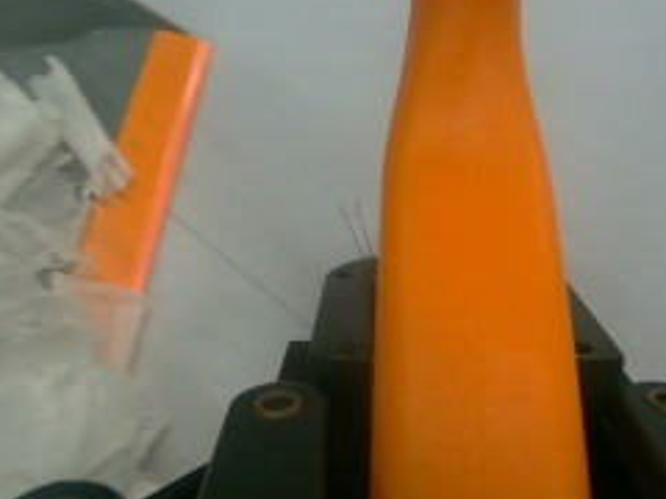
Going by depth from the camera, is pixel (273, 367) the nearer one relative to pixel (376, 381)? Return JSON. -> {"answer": false}
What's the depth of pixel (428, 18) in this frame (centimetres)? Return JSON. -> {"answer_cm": 9.3}
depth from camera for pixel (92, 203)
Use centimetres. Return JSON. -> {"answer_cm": 16.8}
